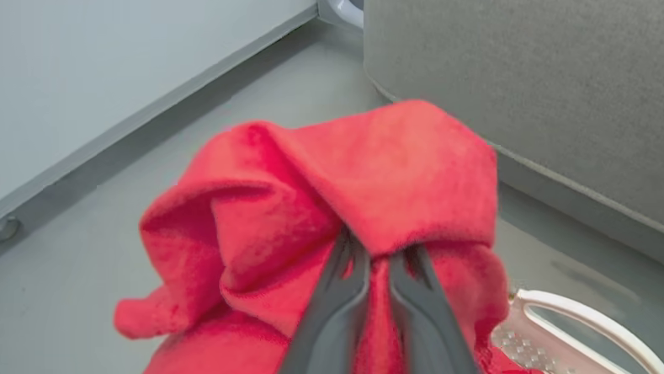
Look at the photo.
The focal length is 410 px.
Estimate the real-world distance between the surface at <438, 214> and the surface at <198, 220>. Report lengths in centimetres. Leave out the unit.
6.1
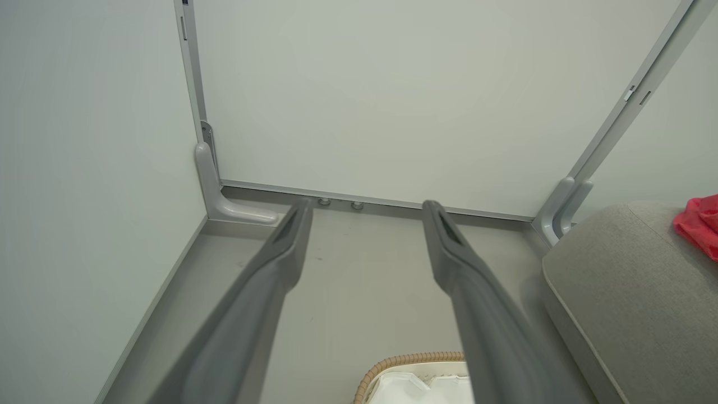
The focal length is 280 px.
Estimate the real-world distance between the surface at <156, 225> and the surface at <478, 29>. Report lengths in centimetres. Leave out the unit.
67.6
